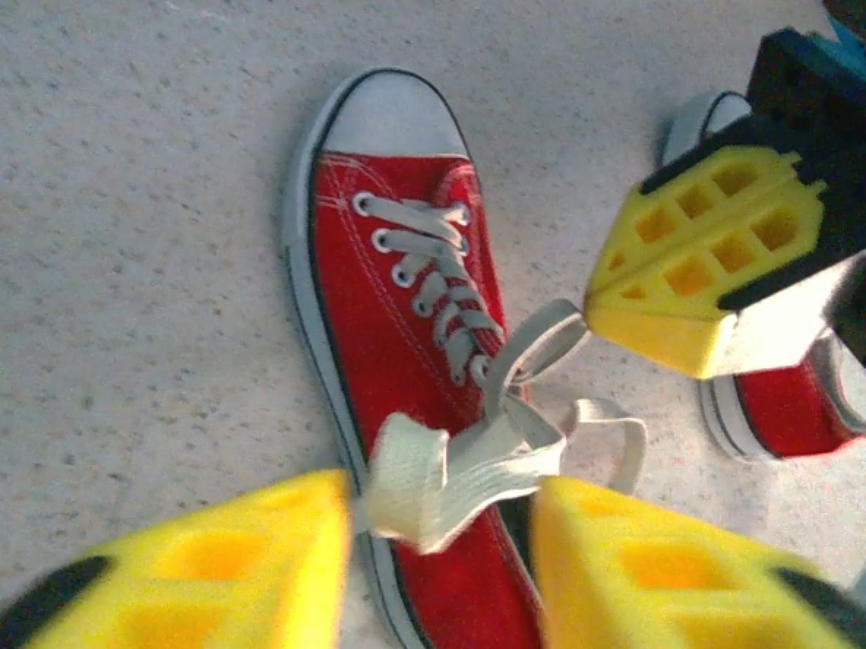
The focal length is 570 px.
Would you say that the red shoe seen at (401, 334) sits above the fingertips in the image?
Yes.

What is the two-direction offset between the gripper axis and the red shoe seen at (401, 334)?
Left 16 millimeters / down 41 millimeters.

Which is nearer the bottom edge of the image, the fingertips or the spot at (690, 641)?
The spot at (690, 641).

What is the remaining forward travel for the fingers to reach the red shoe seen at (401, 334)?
~125 millimeters.

